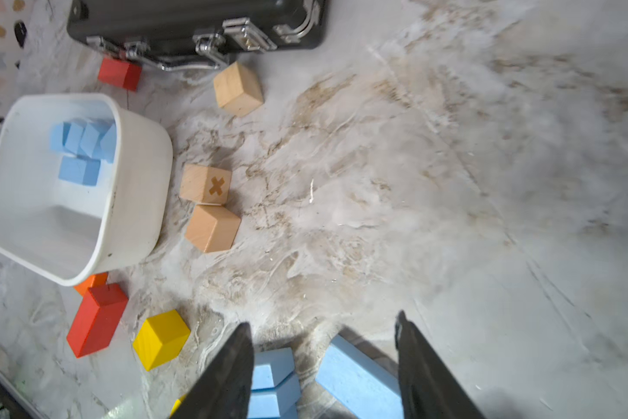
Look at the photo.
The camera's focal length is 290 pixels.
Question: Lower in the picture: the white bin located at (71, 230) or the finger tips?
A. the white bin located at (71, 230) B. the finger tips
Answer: B

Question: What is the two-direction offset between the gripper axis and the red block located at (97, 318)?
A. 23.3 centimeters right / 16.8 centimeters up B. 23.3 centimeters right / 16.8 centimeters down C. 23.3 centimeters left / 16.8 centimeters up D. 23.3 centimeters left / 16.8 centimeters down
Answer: D

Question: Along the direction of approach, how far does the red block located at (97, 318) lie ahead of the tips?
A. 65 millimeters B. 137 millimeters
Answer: B

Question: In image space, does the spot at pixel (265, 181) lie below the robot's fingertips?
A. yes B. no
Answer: B

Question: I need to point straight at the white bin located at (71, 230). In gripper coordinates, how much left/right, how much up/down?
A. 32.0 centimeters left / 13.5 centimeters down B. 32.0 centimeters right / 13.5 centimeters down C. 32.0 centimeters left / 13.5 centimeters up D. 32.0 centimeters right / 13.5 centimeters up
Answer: A

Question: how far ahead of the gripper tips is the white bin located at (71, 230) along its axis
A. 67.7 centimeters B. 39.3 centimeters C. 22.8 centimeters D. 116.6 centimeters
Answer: C

